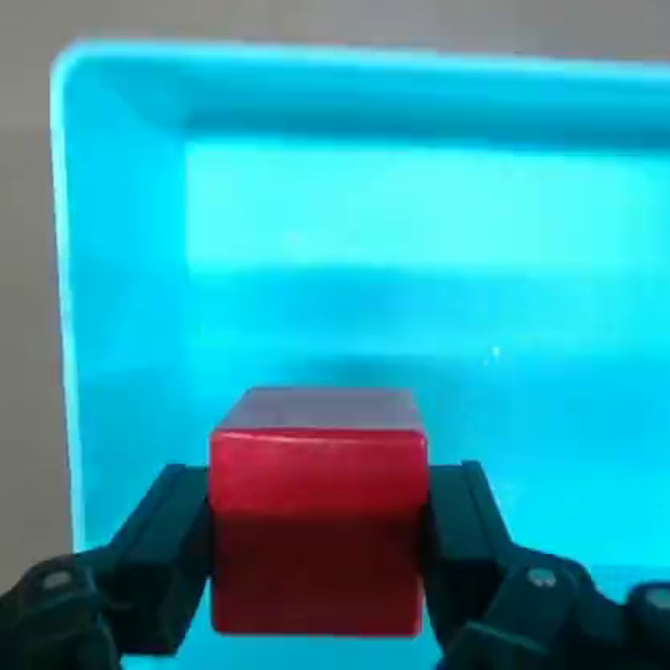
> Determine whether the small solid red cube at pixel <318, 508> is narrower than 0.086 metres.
Yes.
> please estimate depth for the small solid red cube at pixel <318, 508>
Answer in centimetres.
Roughly 12.3 centimetres from the viewpoint.
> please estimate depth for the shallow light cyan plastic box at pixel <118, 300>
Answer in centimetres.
23.1 centimetres.
